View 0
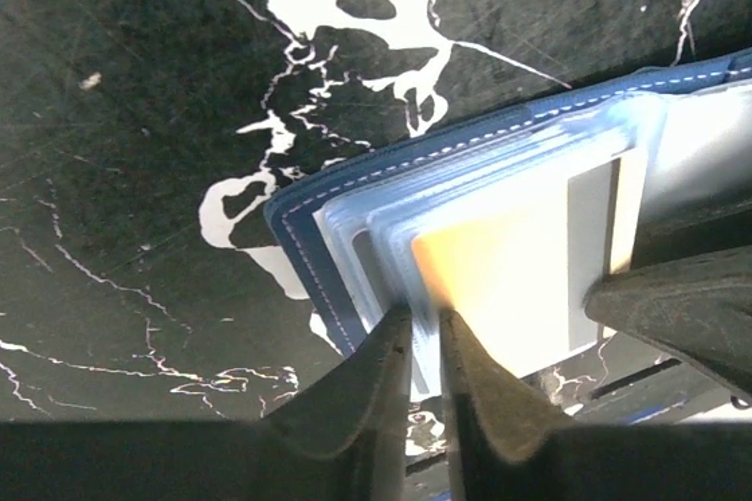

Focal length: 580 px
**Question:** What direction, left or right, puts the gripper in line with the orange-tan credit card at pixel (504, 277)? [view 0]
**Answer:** I'd say right.

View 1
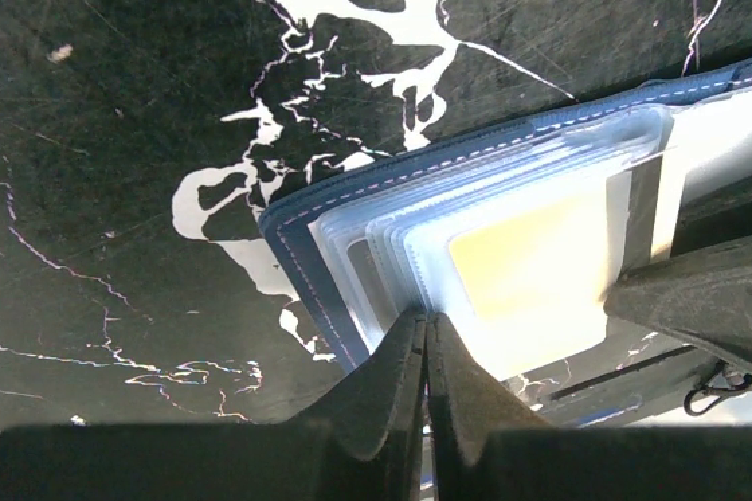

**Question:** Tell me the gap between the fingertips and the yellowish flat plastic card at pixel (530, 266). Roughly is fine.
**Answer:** Estimated at 3 cm.

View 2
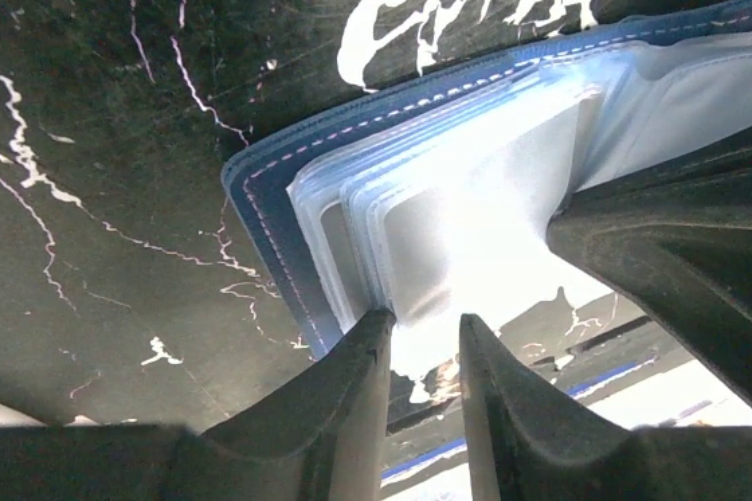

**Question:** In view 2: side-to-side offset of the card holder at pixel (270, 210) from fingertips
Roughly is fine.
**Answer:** Best guess: 3 cm to the left.

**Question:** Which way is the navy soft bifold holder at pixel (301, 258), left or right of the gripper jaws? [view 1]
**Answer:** Left for the navy soft bifold holder at pixel (301, 258).

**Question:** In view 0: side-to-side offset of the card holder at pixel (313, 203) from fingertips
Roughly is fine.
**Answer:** 2 cm to the left, more or less.

